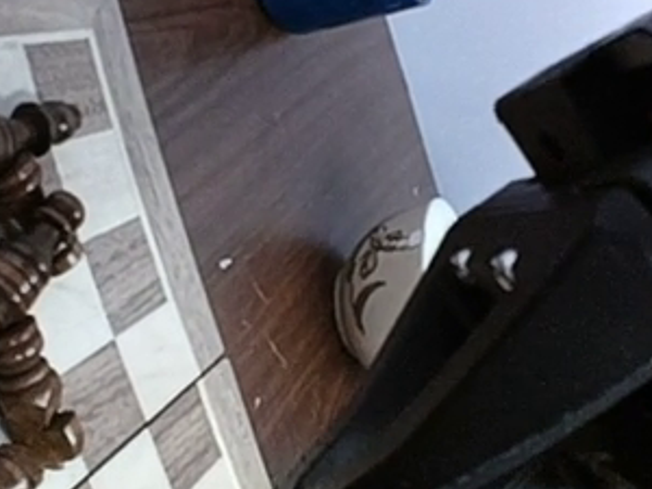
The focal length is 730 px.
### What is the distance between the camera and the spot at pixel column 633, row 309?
approx. 88mm

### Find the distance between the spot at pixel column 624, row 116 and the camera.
approx. 105mm

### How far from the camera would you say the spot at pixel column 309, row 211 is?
approx. 409mm

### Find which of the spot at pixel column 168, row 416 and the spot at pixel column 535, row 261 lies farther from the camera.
the spot at pixel column 168, row 416

